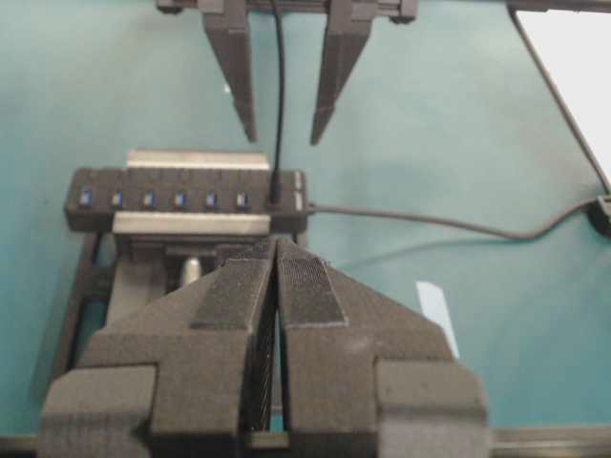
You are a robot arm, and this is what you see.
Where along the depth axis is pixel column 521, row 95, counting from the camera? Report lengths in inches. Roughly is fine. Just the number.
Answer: 24
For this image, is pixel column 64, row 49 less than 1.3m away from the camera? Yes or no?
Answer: yes
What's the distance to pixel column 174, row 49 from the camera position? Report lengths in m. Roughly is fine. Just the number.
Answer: 0.63
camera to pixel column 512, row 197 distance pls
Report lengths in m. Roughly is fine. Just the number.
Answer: 0.51
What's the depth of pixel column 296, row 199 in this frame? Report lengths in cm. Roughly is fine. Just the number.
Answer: 42
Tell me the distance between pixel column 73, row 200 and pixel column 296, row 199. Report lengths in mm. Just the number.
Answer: 149
